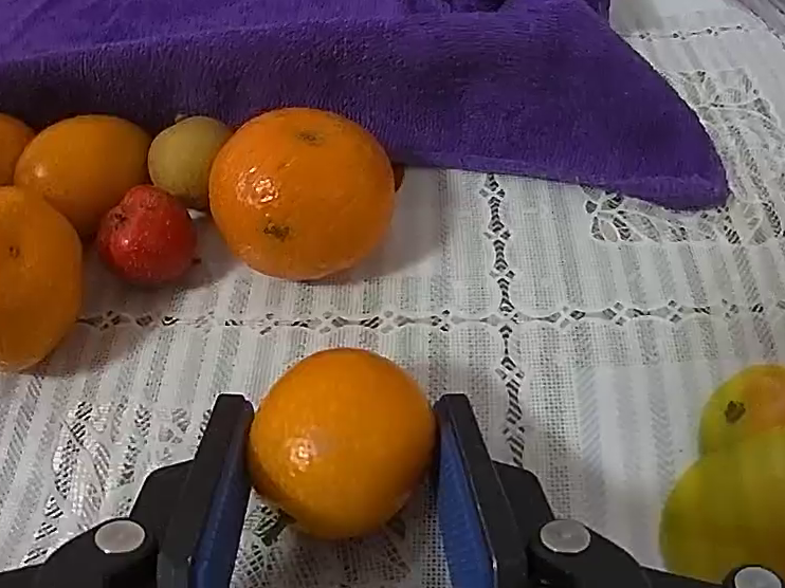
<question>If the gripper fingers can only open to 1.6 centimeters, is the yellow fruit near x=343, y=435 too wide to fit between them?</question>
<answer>Yes</answer>
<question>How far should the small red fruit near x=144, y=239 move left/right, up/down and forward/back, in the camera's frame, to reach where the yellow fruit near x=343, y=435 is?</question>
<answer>Right by 5 centimeters / down by 3 centimeters / back by 5 centimeters</answer>
